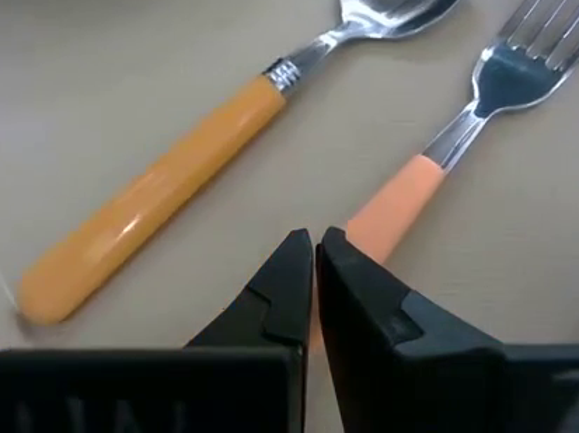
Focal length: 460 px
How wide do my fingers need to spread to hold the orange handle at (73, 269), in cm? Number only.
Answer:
1.6
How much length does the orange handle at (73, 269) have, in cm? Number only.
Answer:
10.5
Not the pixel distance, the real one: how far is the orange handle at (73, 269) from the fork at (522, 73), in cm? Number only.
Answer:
15.4
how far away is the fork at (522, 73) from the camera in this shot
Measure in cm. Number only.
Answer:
14.6
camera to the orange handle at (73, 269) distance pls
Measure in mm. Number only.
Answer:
137
